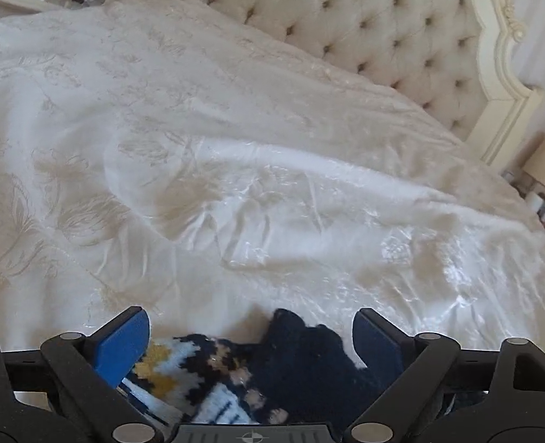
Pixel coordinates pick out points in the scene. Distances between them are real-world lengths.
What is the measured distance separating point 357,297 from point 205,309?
0.521 feet

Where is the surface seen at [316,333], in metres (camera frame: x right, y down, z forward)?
(0.030, 0.076, 0.268)

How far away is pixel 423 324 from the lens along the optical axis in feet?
1.22

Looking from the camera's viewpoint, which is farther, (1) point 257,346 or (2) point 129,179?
(2) point 129,179

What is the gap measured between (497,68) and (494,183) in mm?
579

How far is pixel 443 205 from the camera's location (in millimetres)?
774

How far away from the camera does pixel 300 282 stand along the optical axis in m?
0.33

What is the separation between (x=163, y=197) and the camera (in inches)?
13.68

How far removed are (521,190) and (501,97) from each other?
489 millimetres

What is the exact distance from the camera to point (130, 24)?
816 millimetres

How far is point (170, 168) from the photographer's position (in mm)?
405

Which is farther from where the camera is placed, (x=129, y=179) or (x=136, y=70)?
(x=136, y=70)

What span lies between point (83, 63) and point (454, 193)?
35.39 inches

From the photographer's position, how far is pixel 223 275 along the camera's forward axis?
0.28 metres

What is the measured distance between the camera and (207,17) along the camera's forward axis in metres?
1.17

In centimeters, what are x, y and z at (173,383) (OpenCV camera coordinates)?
(-5.0, 8.4, 19.3)

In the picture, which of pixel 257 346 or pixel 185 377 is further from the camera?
pixel 257 346

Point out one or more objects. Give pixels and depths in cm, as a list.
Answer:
- white floral-embroidered satin bedspread [159, 142]: 43.9 cm
